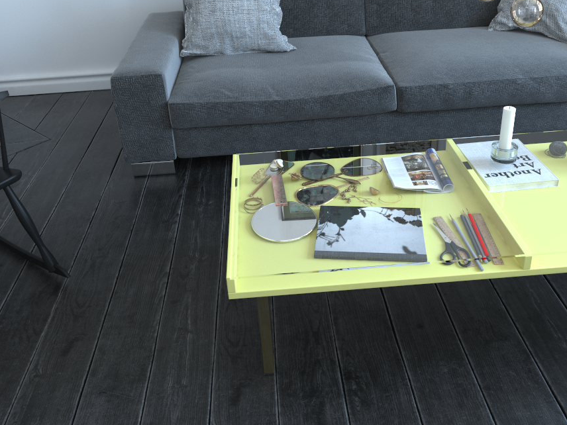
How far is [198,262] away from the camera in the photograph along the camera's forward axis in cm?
206

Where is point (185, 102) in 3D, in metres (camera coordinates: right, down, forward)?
(-0.40, -0.45, 2.36)

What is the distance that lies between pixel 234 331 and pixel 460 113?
4.51 ft

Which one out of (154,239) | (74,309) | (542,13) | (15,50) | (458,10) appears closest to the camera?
(542,13)

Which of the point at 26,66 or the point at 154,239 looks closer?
the point at 154,239

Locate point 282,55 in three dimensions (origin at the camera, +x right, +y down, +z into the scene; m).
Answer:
(0.00, -0.74, 2.71)

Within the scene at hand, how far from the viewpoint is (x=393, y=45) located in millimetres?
2779

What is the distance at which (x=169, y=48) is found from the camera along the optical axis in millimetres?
2573

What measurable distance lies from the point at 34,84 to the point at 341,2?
75.6 inches

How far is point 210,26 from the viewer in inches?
104

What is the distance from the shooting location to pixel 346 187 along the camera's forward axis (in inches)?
477

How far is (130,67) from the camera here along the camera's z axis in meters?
2.36

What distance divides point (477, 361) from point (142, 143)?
1.56 meters

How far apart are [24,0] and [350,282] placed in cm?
279

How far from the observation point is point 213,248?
2121 mm

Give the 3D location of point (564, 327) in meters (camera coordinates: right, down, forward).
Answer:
(0.80, 0.32, 1.73)

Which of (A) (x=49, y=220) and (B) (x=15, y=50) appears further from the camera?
(B) (x=15, y=50)

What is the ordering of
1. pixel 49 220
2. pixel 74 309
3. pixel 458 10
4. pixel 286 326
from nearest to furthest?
1. pixel 286 326
2. pixel 74 309
3. pixel 49 220
4. pixel 458 10

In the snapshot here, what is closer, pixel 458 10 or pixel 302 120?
pixel 302 120

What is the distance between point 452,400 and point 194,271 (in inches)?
35.8

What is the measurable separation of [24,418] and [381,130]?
5.48 feet

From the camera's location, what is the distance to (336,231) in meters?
11.7

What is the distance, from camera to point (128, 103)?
2368 mm
